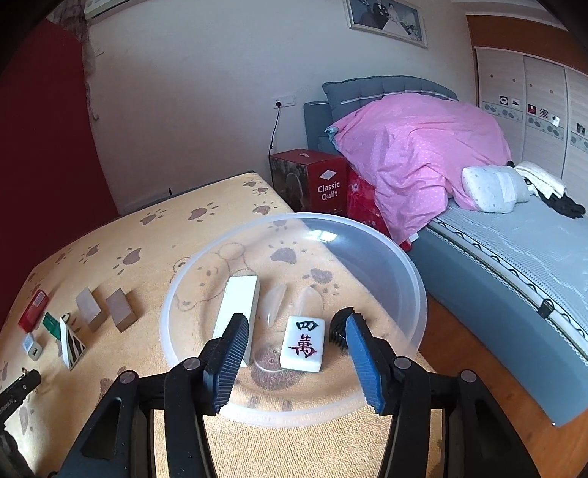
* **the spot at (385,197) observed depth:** 44.3 inches.
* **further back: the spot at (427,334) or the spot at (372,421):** The spot at (427,334).
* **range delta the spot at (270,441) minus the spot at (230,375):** 1.3 inches.
